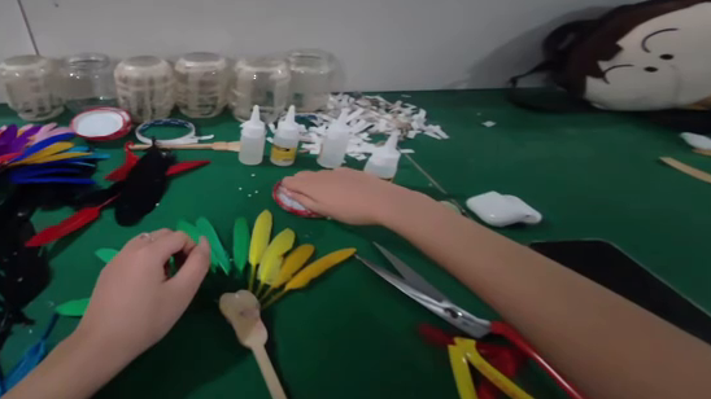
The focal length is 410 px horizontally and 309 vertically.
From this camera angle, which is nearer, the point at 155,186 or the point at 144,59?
the point at 155,186

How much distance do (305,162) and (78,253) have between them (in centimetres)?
29.6

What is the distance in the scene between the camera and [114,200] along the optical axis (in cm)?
38.8

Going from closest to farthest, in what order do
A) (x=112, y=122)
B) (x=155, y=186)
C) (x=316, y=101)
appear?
(x=155, y=186)
(x=112, y=122)
(x=316, y=101)

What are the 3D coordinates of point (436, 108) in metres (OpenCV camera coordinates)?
(0.124, -0.191, 0.720)

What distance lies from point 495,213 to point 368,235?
0.433ft

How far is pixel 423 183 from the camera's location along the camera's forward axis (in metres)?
0.545

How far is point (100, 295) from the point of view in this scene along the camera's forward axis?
0.269 m

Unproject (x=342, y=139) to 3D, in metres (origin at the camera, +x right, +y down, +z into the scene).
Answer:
(-0.012, -0.090, 0.507)

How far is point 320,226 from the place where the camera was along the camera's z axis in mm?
439

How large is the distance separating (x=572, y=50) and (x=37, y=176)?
803 millimetres

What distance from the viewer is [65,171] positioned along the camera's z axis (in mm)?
393

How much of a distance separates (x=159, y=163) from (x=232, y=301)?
0.228 metres

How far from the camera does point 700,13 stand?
0.668m

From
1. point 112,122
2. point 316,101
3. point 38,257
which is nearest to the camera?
point 38,257

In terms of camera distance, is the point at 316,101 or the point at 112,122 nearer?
the point at 112,122

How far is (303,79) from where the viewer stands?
618 mm

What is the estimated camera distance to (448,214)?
14.83 inches

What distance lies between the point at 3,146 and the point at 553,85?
2.784ft

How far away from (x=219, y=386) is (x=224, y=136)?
365 millimetres

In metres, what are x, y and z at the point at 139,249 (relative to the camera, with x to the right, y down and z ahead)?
(-0.144, 0.052, 0.273)

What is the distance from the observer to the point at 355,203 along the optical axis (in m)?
0.402
